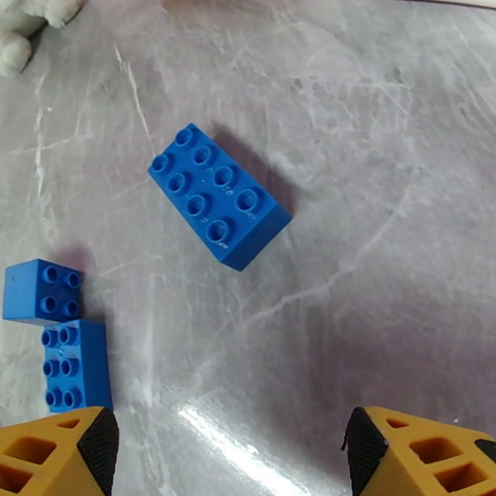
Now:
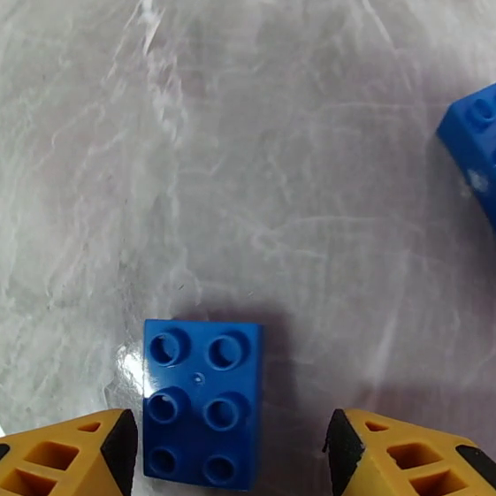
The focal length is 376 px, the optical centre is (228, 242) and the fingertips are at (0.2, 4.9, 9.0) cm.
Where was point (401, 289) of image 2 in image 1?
[153, 298]
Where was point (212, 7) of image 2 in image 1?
[65, 153]
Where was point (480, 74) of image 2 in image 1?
[207, 117]
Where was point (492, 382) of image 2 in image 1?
[230, 348]
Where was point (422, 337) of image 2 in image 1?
[169, 325]
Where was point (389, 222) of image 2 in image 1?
[143, 258]
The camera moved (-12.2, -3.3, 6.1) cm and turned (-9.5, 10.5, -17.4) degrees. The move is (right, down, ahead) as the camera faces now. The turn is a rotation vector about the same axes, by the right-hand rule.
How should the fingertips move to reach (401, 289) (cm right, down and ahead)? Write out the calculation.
Match in image 1: (153, 298)
Lens distortion: small
Corrected for the turn = (153, 298) rotated by (9.5, -10.5, 17.4) degrees = (75, 200)
Parallax in x = 75 - 401 = -326 px
Pixels from centre = 75 - 228 = -153 px
Depth = (focal length × move right - pixels from centre × move ahead) / parallax = (376 × (-12.2) - (-153) × 6.1) / (-326) = (-4587.2 - (-933.3)) / (-326) = -3653.9 / (-326) = 11.2 cm
Right of the camera ≈ 5.7 cm
Down from the camera ≈ 1.5 cm
From the fingertips = (right, down, depth) - fingertips = (5.7, 1.5, 11.2) - (0.2, 4.9, 9.0) = (5.5, -3.4, 2.2) cm
Between the fingers? no
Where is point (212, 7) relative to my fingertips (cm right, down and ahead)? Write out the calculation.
Match in image 1: (65, 153)
Lens distortion: too large to triangulate
Depth ≈ 14.6 cm
Right of the camera ≈ -0.7 cm
Down from the camera ≈ -10.8 cm
From the fingertips = (right, down, depth) - fingertips = (-0.7, -10.8, 14.6) - (0.2, 4.9, 9.0) = (-0.9, -15.7, 5.6) cm
Between the fingers? no
